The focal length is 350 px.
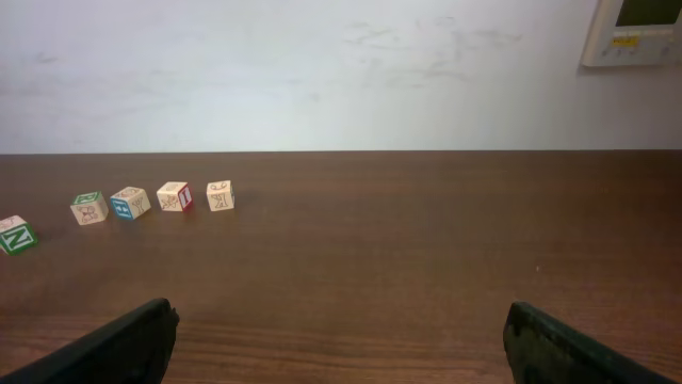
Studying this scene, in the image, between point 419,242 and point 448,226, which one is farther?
point 448,226

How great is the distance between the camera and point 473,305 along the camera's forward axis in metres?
0.310

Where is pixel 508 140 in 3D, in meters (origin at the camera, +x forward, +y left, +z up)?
(0.598, -0.297, 0.088)

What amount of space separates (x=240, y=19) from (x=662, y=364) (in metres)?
0.620

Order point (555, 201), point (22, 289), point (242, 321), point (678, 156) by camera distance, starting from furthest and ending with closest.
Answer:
point (678, 156)
point (555, 201)
point (22, 289)
point (242, 321)

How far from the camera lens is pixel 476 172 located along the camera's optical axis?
54.0 cm

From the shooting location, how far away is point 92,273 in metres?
0.366

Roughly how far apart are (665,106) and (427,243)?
0.493m

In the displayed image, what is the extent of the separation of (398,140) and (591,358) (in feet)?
1.858

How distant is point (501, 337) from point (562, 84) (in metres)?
0.451

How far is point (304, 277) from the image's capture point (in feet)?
1.146

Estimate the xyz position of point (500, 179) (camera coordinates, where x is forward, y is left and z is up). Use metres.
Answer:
(0.516, -0.243, 0.017)

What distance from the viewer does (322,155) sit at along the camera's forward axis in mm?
615

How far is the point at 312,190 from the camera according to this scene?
0.507m

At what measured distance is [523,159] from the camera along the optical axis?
22.55 inches

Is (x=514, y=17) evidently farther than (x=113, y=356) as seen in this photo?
Yes

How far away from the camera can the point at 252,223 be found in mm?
437

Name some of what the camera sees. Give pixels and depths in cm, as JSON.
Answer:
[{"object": "pale wall", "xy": [321, 75], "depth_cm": 56.5}]
